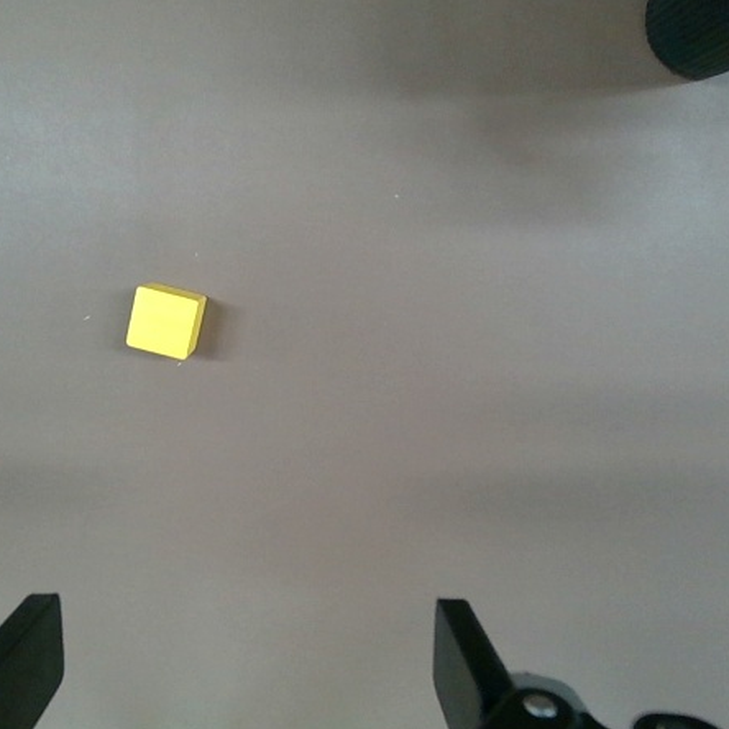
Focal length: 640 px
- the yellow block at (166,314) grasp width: 5.4 centimetres
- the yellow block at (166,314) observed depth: 50.2 centimetres
